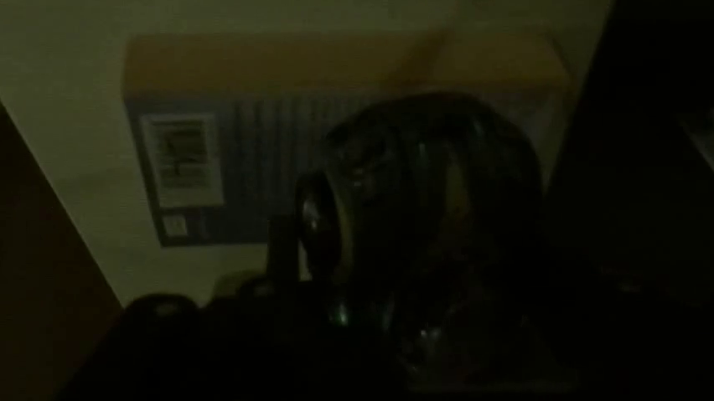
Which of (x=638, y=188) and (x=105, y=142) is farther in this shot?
(x=638, y=188)

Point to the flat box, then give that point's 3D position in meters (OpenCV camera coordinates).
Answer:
(251,166), at (-0.044, -0.015, 0.256)

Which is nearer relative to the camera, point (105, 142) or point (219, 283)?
point (105, 142)

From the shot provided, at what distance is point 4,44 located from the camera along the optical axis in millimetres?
239

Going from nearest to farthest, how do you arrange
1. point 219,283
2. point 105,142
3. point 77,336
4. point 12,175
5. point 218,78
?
point 218,78 → point 105,142 → point 219,283 → point 77,336 → point 12,175

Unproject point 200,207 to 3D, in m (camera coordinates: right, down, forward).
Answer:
(-0.071, 0.003, 0.273)

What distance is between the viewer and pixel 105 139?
0.280m

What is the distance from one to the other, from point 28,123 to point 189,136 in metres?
0.092

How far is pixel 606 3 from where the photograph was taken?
0.832 ft

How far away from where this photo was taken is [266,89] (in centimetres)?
22.8

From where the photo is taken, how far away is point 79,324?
648mm

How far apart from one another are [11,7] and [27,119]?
0.190 feet

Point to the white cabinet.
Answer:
[33,31]

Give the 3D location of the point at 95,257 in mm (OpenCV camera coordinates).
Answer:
(-154, 34, 352)

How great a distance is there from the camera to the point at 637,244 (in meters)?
0.791

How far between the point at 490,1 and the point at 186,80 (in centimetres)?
12.3

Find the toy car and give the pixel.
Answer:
(428,182)

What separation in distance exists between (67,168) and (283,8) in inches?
5.57

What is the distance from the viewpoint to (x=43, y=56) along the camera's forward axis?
24.5 centimetres

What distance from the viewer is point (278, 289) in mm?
123
